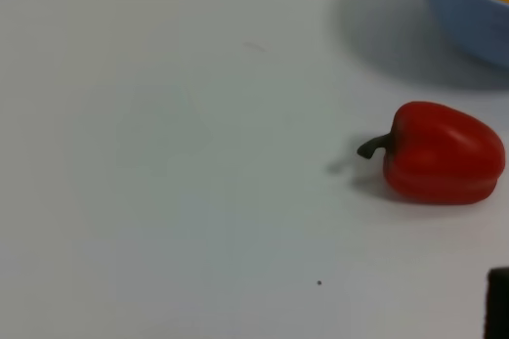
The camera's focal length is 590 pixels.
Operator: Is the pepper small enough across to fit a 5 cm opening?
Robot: Nope
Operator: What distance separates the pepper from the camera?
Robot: About 42.0 cm
